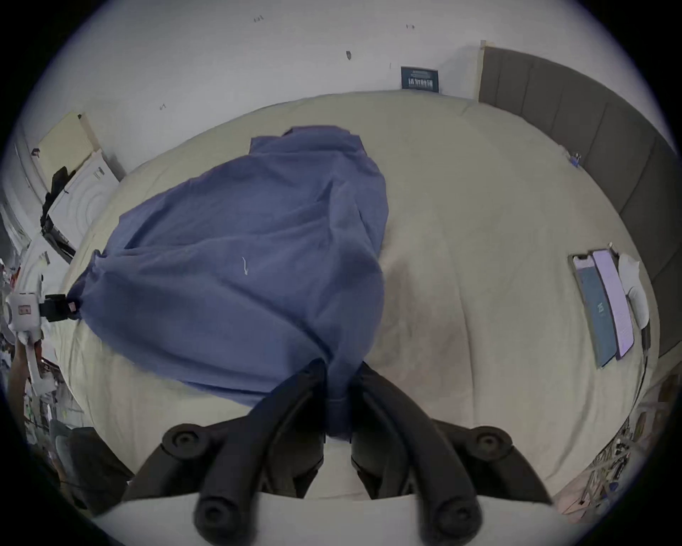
> What is the distance between the camera and the surface at (390, 155)? Measure in cm. Number only.
24.5
> Let me know the depth of the surface at (427, 286). Measure in cm. Number only.
14.7
> Which is closest to the camera between the surface at (334, 101) and the surface at (364, 314)?
surface at (364, 314)
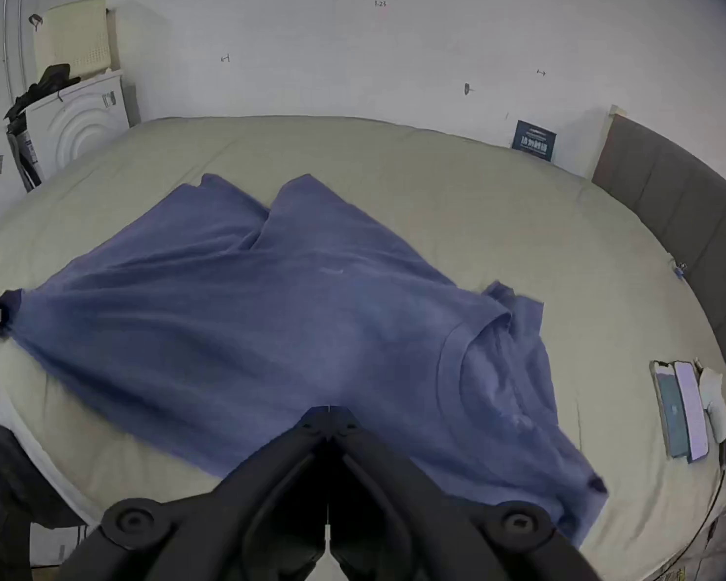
> What is the distance between the camera and the surface at (417, 72)? Measure in cm. Number only.
79.6
> Let me know the depth of the surface at (525, 115). Measure in cm. Number only.
81.5
> Which is closest to the camera between the surface at (228, 448) and the surface at (534, 387)?
surface at (228, 448)
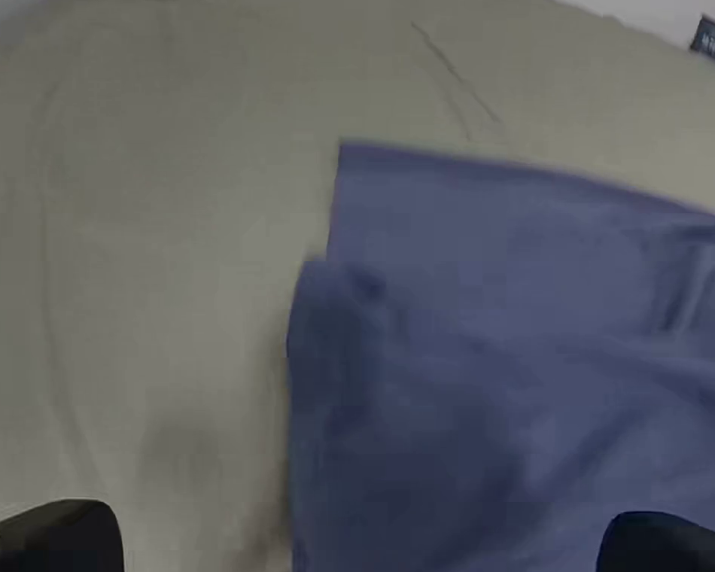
> What is the distance between the camera and the surface at (707, 257)? Measure in cm. Number only.
27.0
> Let me know the depth of the surface at (491, 320). Measure in cm. Number only.
22.7
> Which is closest to the camera between the surface at (330, 100) and the surface at (700, 139)?
surface at (330, 100)
